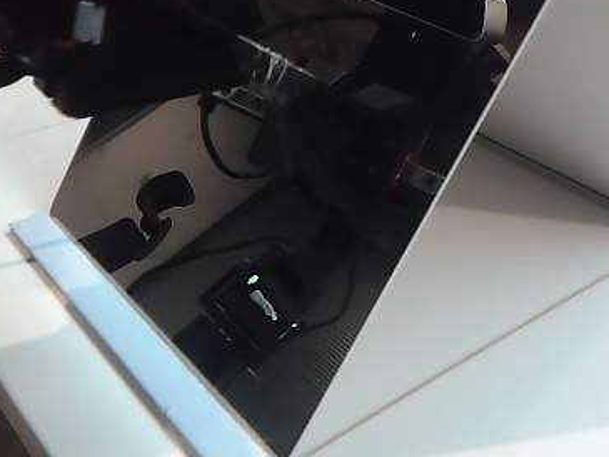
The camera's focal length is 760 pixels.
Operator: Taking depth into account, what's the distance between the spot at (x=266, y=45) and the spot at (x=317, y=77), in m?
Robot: That's roughly 0.028 meters.
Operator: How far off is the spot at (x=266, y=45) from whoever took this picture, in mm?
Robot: It's about 281 millimeters away.
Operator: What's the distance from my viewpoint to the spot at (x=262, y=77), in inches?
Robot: That's 11.1 inches.
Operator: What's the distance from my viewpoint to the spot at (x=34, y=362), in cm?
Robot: It's 29.9 centimeters away.
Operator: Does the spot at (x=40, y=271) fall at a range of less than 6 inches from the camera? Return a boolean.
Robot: False
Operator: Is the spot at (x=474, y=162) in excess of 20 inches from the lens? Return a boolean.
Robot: False
